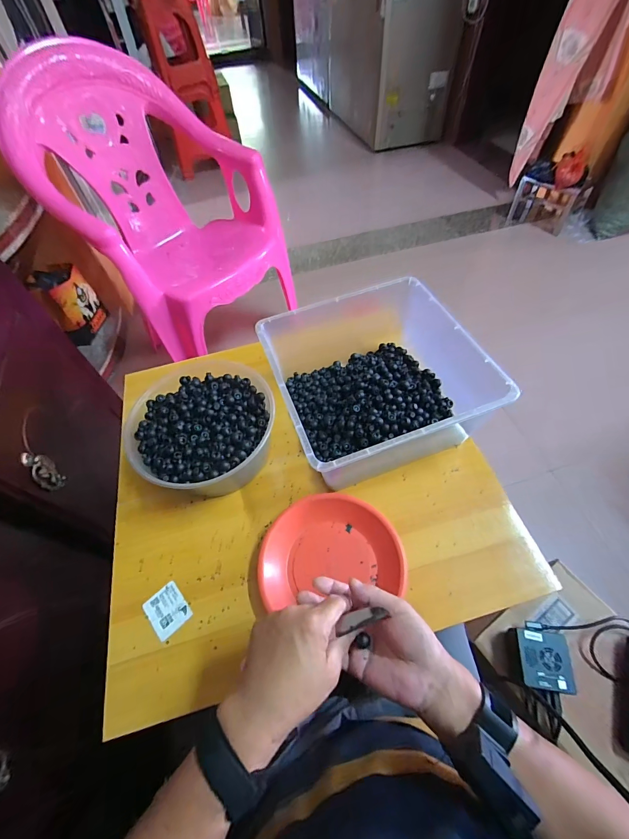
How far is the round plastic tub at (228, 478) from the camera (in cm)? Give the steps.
Opposite edges: (122, 427), (273, 426)
True size ≈ 25.8 cm
Size in pixels = √((273 − 122)² + (427 − 426)²) = 151 px
Focal length ≈ 350 px
Depth = focal length × true size / size in pixels = 350 × 25.8 / 151 = 59.8 cm
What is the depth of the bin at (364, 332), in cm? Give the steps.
Opposite edges: (304, 456), (510, 377)
True size ≈ 37.9 cm
Size in pixels = √((510 − 304)² + (456 − 377)²) = 221 px
Depth = focal length × true size / size in pixels = 350 × 37.9 / 221 = 60.0 cm
